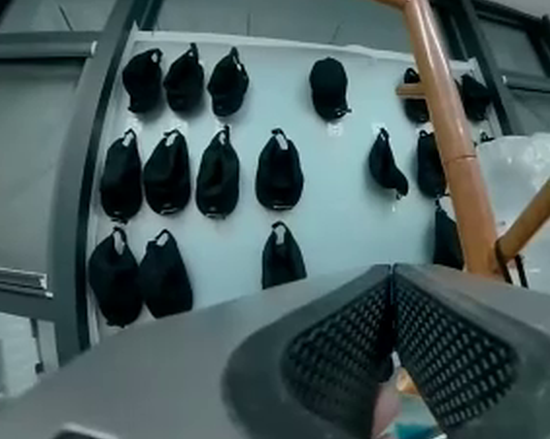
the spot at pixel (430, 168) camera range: 98.2 cm
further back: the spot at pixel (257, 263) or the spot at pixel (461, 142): The spot at pixel (257, 263)
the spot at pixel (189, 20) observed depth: 117.2 cm
